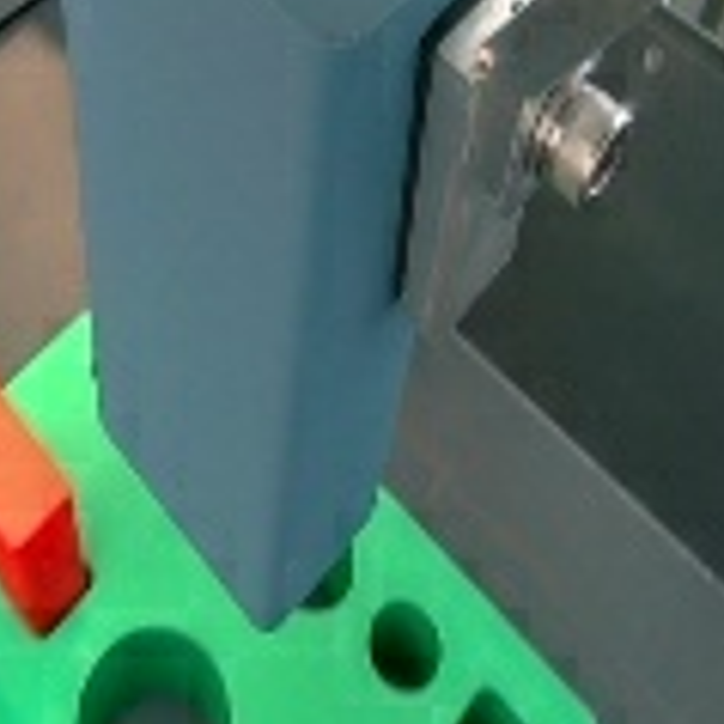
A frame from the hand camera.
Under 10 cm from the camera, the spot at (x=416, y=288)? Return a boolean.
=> False
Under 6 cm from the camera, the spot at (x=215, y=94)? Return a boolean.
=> False
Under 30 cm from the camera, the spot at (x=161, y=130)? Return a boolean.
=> True
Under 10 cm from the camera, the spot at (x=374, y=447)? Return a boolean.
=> False
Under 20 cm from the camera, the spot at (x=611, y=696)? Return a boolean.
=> False
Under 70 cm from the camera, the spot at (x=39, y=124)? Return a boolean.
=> True
